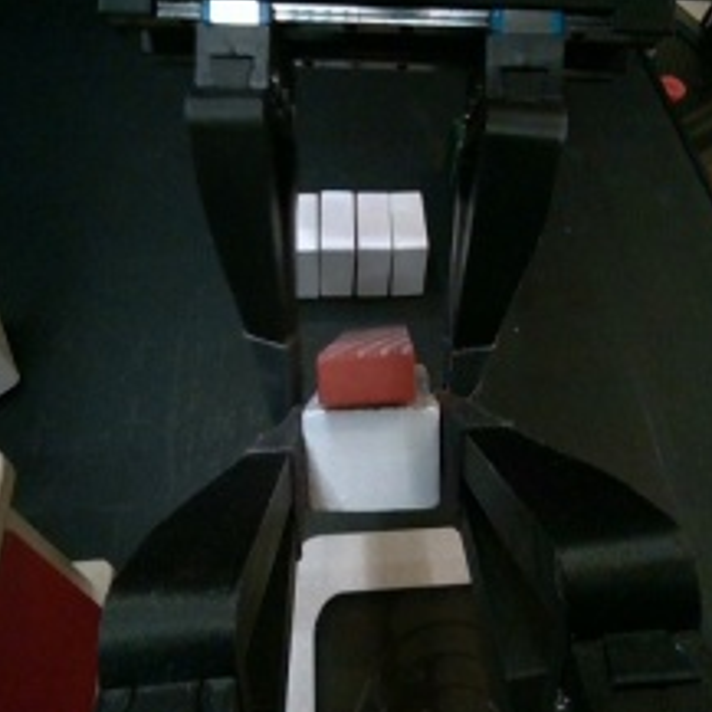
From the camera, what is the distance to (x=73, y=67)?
42.9 cm

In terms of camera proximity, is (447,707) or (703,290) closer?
(447,707)

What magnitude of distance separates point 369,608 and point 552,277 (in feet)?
0.690

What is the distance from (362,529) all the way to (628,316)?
0.206m

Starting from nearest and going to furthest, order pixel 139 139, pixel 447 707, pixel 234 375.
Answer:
pixel 447 707 → pixel 234 375 → pixel 139 139

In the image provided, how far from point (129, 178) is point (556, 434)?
1.053 feet

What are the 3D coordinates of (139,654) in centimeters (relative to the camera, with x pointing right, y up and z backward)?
(-2.9, -3.0, -7.0)

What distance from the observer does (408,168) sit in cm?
39.4

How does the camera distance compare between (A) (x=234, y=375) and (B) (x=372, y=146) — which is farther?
(B) (x=372, y=146)

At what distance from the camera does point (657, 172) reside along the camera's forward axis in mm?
391

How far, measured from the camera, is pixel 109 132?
0.396m

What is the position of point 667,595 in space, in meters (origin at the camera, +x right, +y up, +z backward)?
(0.044, -0.025, -0.072)

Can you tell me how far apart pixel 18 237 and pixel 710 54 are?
3.030 ft

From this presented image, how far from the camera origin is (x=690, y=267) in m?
0.351

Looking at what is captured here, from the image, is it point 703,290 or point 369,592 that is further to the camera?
point 703,290

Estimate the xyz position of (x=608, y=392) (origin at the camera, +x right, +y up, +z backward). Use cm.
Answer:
(15.2, -1.6, -30.7)

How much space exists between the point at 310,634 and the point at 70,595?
0.101 meters

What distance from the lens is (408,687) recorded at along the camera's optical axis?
8.64 inches

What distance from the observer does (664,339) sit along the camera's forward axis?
32.5cm

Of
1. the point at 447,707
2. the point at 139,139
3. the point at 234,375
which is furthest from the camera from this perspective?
the point at 139,139

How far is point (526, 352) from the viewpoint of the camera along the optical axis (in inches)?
12.54

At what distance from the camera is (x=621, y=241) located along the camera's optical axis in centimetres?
36.0

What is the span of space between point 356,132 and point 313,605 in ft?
0.927
